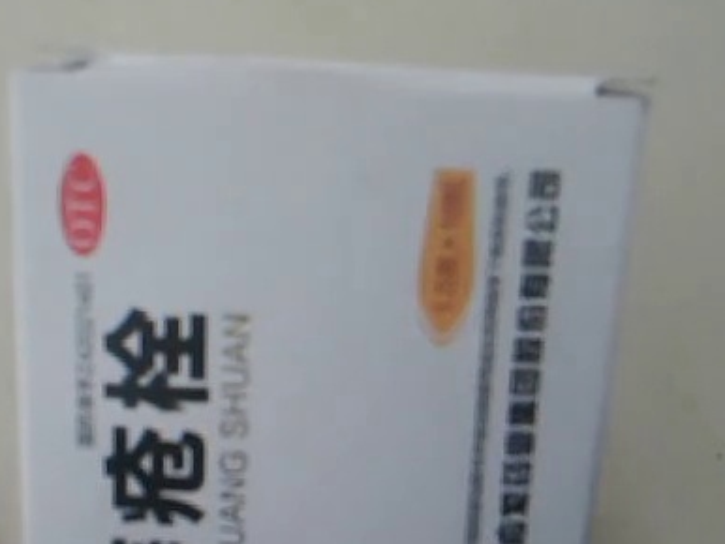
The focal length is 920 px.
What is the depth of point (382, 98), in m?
0.077
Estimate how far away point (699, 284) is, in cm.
16.8
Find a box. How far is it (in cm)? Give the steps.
Location: (320, 287)
Edge pixels: (25, 452), (594, 452)
Size in the image = 594 − 25 = 569 px
Physical size ≈ 5.4 cm
Distance from the camera = focal length × physical size / size in the image = 920 × 5.4 / 569 = 8.7 cm
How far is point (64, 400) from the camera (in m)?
0.085
